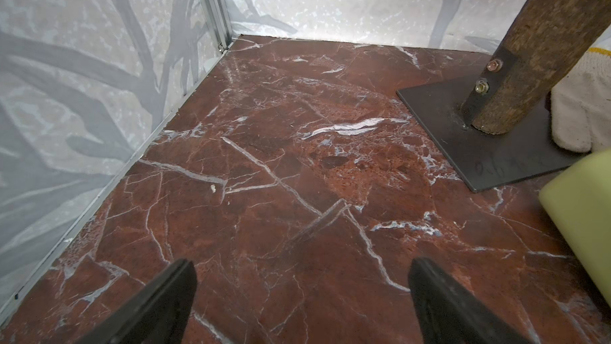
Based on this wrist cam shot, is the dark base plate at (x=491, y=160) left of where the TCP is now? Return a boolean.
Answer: False
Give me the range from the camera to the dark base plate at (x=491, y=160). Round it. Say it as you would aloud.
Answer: Twenty-two centimetres
